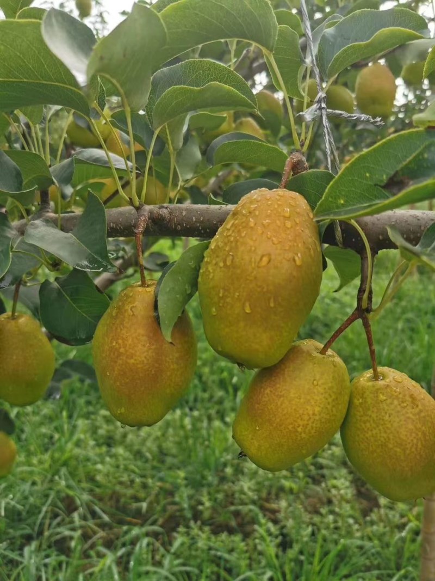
Lengthwise, the pear with water droplet near (261, 277) comes in at around 92 millimetres.
The length of the brown fruit stem near (139, 239) is about 48 millimetres.
The distance from the pear with water droplet near (261, 277) to the green leaf near (366, 37) is 200 millimetres.
The width across the pear with water droplet near (261, 277) works out to 62 millimetres.
